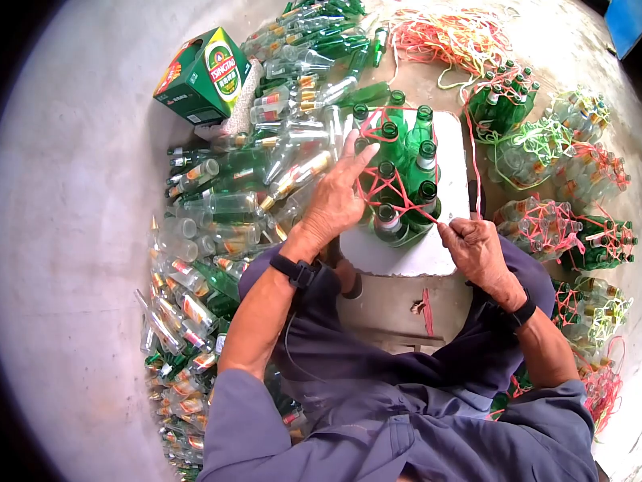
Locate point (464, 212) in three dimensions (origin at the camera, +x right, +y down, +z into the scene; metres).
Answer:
(0.350, -0.071, 0.533)

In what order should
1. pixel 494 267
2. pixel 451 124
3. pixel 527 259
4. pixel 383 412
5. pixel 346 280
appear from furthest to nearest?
pixel 346 280, pixel 451 124, pixel 527 259, pixel 383 412, pixel 494 267

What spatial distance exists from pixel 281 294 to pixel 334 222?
0.122m

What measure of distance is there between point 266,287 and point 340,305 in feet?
1.816

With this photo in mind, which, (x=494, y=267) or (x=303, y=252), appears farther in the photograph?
(x=303, y=252)

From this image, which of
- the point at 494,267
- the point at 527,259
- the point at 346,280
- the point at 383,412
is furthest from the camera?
the point at 346,280

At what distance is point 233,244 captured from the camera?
844mm

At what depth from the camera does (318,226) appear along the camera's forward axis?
1.113ft

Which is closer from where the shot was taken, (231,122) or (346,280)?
(346,280)

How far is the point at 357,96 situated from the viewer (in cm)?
84.6

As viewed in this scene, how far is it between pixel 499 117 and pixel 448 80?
331 millimetres

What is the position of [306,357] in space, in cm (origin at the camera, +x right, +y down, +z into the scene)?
(-3.1, 20.7, 40.8)

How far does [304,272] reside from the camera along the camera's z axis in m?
0.340

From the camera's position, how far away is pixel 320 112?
0.893 metres

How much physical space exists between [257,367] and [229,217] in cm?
65.5

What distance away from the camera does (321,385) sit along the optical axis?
0.399 meters

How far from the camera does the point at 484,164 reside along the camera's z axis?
0.699m

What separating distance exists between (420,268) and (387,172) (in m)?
0.296

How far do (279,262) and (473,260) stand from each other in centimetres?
26.0

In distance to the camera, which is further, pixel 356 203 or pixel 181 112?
pixel 181 112

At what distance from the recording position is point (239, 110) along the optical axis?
35.35 inches

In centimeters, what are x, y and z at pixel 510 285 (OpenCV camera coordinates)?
(23.7, 5.8, 24.3)

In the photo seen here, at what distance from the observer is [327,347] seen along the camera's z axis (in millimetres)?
414
